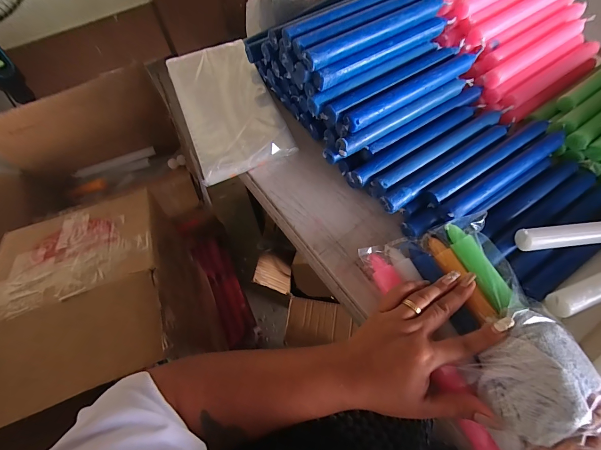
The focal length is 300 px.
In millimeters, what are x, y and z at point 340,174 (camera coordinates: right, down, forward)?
(53, -67, 392)

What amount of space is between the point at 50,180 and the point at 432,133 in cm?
82.8

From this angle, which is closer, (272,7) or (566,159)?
(566,159)

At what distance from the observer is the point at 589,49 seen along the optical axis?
448mm

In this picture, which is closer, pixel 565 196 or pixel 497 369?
pixel 497 369

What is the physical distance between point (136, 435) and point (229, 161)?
0.297m

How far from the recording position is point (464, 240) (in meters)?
0.306

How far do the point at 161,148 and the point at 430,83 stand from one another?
692mm

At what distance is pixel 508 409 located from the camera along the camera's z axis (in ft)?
0.777

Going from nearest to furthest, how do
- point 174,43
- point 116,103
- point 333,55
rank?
point 333,55 → point 116,103 → point 174,43

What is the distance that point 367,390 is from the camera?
0.254 metres

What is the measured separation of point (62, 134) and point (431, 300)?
0.783 metres

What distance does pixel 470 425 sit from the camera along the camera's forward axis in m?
0.253

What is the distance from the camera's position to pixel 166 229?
23.46 inches

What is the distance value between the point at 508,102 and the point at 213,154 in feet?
1.331

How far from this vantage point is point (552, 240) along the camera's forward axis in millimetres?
298

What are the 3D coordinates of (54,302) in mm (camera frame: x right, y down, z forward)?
(-352, 112, 428)

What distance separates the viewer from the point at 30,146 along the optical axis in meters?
0.633

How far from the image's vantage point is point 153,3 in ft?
4.725

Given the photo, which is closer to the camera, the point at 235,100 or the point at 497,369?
the point at 497,369

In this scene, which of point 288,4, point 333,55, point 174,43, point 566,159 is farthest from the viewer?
point 174,43

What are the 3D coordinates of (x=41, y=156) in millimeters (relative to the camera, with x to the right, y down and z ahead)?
(-574, -153, 662)

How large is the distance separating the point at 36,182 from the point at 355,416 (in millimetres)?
827
